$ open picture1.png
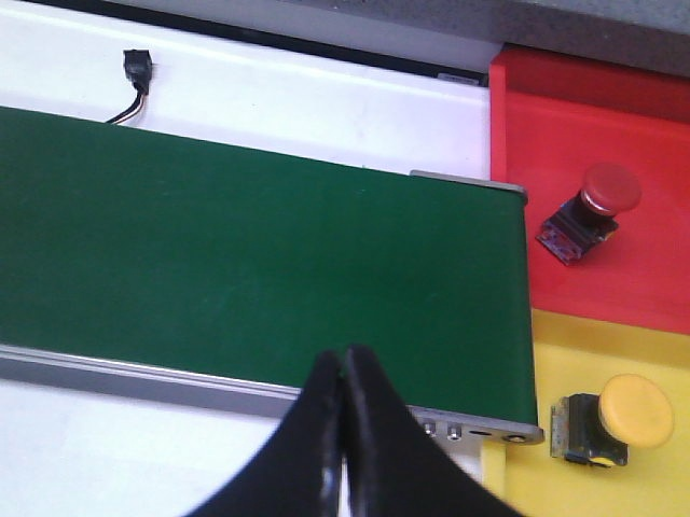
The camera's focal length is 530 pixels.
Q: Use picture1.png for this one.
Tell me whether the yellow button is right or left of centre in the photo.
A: right
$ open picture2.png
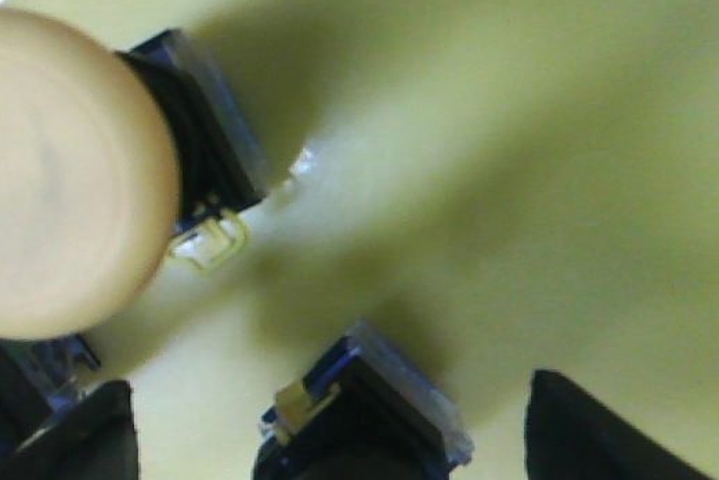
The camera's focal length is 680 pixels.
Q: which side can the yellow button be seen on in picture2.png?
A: left
